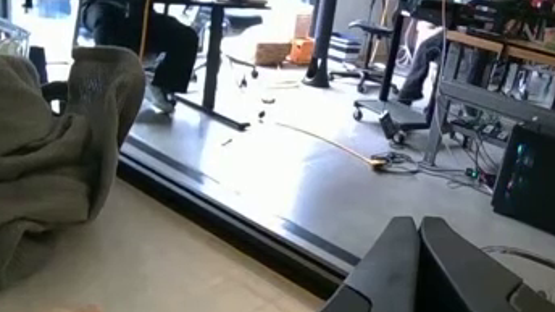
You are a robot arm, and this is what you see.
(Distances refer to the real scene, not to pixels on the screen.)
distance the spot at pixel (529, 278) to the spot at pixel (176, 233): 7 feet
the spot at pixel (304, 306) vs the spot at pixel (176, 233) farther: the spot at pixel (176, 233)
the spot at pixel (173, 60) depth (from camera): 11 feet
